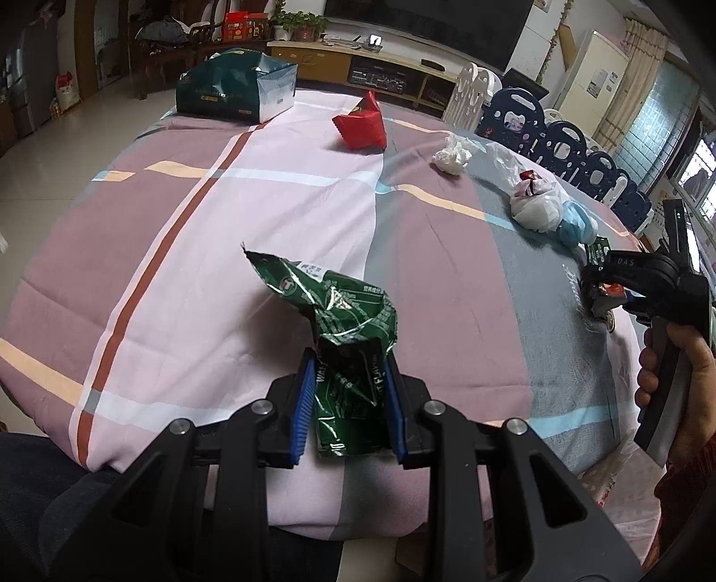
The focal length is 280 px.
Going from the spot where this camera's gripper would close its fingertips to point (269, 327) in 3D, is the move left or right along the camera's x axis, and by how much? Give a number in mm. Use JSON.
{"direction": "left", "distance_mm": 41}

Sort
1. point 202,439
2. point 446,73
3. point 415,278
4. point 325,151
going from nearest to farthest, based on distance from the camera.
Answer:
point 202,439, point 415,278, point 325,151, point 446,73

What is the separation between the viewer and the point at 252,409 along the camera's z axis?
0.246 ft

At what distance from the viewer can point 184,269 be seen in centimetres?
15.4

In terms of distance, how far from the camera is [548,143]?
3.606 ft

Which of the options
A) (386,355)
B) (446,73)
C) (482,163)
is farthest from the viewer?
(446,73)

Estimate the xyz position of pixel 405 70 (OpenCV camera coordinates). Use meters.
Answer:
(0.461, -1.687, 1.608)

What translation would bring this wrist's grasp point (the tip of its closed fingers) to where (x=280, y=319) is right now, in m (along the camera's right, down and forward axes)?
(-0.036, -0.017, 0.017)

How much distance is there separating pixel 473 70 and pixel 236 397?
2.025 meters

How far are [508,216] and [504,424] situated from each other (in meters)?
0.275

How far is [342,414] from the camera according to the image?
107mm

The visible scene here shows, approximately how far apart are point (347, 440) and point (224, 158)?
0.257 metres

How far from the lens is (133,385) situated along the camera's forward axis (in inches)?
4.23

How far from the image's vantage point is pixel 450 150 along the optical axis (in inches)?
10.81

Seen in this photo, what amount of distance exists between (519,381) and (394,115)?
1.345ft

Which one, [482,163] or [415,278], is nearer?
[415,278]

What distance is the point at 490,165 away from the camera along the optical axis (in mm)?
343

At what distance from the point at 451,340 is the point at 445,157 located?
0.714 ft

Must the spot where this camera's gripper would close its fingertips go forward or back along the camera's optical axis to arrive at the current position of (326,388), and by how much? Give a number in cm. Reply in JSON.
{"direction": "back", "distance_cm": 2.0}

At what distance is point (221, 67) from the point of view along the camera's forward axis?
242mm

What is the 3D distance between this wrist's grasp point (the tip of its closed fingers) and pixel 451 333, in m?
0.075

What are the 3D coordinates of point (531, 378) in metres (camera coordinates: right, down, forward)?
(0.131, 0.064, 0.155)

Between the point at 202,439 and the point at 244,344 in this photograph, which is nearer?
the point at 202,439

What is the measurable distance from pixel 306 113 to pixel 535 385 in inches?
15.52

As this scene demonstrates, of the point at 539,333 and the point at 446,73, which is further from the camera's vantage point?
the point at 446,73

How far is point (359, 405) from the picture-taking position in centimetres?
10.7

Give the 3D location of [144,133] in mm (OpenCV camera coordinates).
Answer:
(-268, -205, 247)
